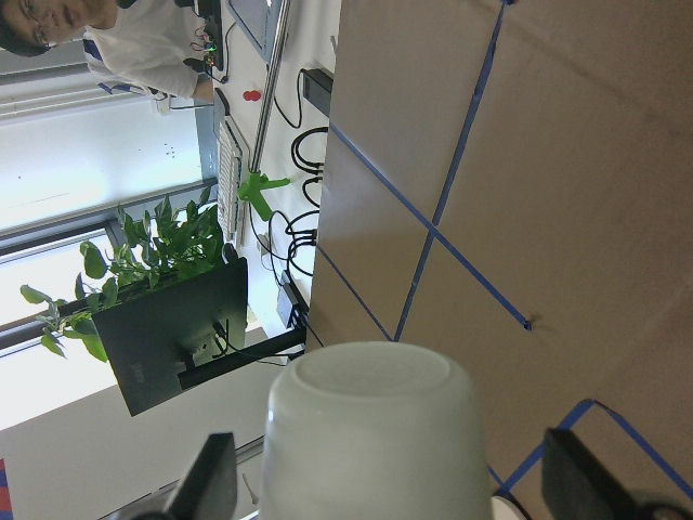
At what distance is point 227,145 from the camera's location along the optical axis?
4.141 ft

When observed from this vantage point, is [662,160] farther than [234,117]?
No

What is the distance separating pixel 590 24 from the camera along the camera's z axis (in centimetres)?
35.3

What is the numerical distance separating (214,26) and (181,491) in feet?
3.95

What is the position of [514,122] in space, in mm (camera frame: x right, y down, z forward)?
(144, -119, 437)

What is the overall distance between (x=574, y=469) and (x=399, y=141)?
499mm

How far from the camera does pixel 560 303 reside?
45.8 cm

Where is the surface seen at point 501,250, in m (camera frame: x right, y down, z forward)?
(0.152, -0.009, 0.500)

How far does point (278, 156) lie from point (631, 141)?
0.81m

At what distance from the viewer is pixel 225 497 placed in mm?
133

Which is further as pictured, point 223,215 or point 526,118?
point 223,215

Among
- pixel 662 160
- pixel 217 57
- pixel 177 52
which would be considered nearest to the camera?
pixel 662 160

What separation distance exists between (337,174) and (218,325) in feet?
1.93

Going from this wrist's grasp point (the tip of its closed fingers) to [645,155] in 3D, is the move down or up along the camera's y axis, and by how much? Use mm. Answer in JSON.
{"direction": "up", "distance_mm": 130}

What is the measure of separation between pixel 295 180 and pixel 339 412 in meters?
0.94

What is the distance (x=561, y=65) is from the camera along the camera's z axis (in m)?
0.38

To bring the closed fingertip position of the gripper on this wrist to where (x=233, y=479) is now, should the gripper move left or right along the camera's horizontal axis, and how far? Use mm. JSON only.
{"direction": "left", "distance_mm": 45}

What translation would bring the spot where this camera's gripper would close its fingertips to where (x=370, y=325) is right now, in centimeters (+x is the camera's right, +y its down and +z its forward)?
(2.4, 4.7, 64.6)

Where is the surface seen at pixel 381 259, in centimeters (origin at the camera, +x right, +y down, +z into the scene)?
(4.6, -0.1, 70.8)

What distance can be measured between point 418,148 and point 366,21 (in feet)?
0.51

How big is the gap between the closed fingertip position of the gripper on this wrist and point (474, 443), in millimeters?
30

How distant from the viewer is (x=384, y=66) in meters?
0.56

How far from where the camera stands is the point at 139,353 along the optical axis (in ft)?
3.51

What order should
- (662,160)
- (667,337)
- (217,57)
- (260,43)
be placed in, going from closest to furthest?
(662,160) < (667,337) < (260,43) < (217,57)

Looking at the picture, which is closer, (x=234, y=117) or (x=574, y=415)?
(x=574, y=415)

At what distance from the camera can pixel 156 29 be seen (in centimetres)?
140.1

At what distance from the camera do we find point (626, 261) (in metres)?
0.39
